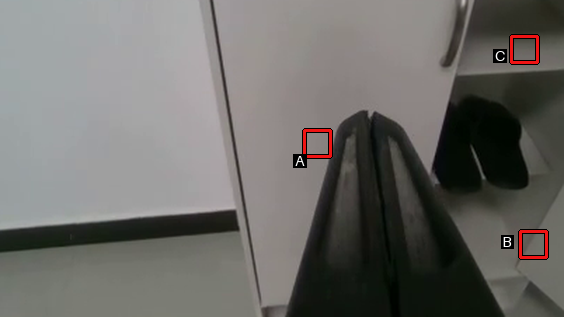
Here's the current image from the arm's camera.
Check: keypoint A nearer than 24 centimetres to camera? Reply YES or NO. NO
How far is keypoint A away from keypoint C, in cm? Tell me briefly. Looks like 31.9 centimetres.
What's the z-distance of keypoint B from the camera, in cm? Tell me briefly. About 79.3 centimetres.
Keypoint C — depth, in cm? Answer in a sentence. The depth is 59.6 centimetres.
